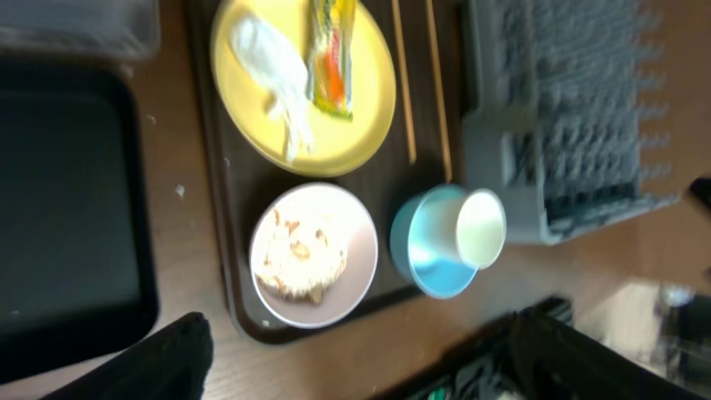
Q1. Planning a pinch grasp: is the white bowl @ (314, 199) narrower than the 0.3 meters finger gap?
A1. yes

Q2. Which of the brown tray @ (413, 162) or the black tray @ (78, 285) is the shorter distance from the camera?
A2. The black tray sits closer.

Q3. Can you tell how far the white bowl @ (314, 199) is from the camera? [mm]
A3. Its depth is about 322 millimeters.

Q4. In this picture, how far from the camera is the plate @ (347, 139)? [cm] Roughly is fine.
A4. 37 centimeters or so.

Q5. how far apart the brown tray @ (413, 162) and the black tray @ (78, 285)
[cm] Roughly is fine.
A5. About 33 centimeters apart.

